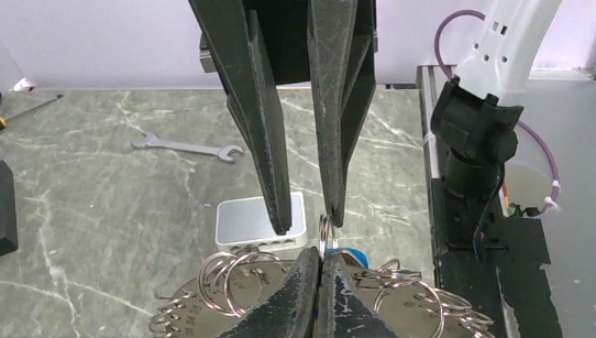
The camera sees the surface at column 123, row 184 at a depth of 66 cm.
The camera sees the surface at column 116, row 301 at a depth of 53 cm.
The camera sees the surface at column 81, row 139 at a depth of 75 cm.
